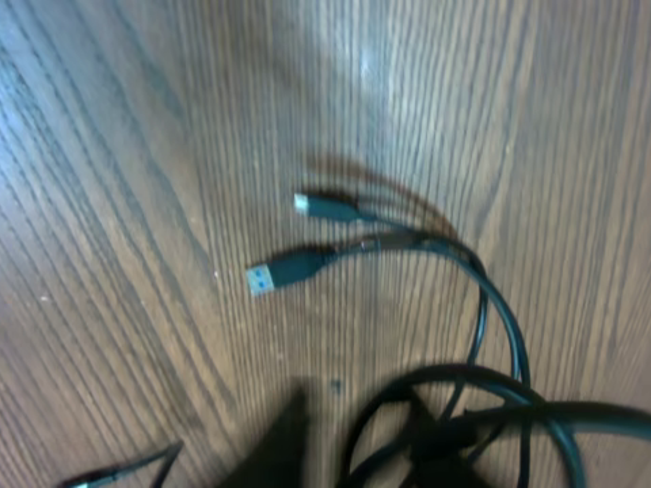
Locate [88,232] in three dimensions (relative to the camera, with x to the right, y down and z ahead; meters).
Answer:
(-0.111, -0.005, 0.216)

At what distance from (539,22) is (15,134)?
0.775ft

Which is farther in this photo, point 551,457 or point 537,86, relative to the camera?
point 551,457

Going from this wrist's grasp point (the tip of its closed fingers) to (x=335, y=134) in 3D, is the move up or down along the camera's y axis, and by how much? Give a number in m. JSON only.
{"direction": "up", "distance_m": 0.086}

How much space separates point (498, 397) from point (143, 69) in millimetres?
303

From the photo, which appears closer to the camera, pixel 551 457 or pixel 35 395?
pixel 35 395

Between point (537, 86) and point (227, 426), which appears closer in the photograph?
point (537, 86)

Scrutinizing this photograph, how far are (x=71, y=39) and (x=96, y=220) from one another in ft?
0.254

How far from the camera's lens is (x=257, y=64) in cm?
19.2

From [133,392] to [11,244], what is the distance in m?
0.106

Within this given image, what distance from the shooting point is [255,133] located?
206 mm

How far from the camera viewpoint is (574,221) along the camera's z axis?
10.12 inches

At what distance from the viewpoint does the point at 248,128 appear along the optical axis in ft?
0.669

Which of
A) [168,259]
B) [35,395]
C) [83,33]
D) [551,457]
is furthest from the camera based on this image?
[551,457]

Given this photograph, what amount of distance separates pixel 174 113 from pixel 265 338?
0.437 ft

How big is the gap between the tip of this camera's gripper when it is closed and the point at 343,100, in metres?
0.148

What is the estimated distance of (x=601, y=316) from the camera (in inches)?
11.82

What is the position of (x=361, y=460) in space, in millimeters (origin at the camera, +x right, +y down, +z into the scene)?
(27, 163, 329)

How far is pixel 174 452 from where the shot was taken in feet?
0.965

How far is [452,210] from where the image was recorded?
0.240m

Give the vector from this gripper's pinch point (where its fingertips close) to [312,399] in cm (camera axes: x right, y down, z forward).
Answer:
(-1.5, 6.9, 19.7)

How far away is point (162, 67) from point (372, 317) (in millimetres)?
172

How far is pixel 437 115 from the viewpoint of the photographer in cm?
21.4

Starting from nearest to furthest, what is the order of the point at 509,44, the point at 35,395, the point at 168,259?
1. the point at 509,44
2. the point at 168,259
3. the point at 35,395

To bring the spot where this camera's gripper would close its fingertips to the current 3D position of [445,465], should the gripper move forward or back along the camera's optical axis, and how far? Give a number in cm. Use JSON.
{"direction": "back", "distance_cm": 3.5}

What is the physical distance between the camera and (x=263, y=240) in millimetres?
232

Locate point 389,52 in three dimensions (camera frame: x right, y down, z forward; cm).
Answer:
(2.9, -8.6, 19.7)
